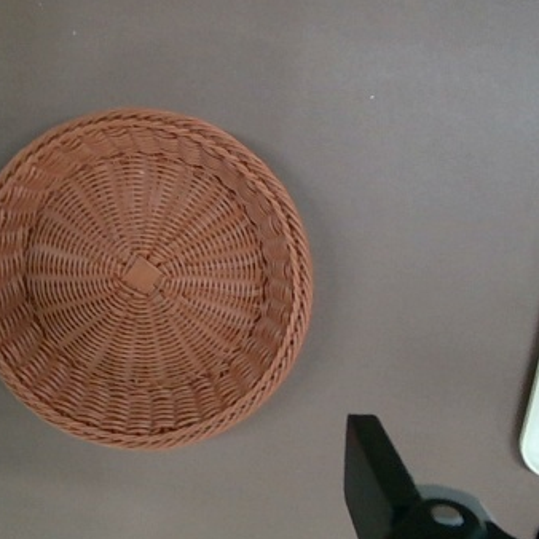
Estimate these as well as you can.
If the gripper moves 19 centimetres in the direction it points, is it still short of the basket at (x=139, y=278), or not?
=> yep
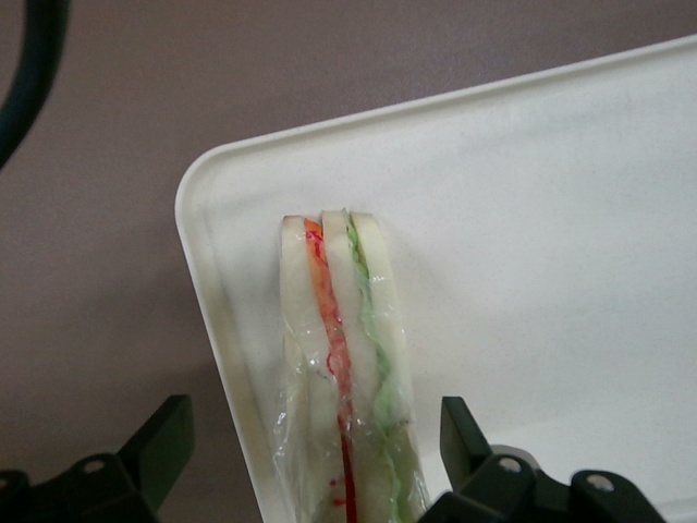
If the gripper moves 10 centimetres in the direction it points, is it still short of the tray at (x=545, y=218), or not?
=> nope
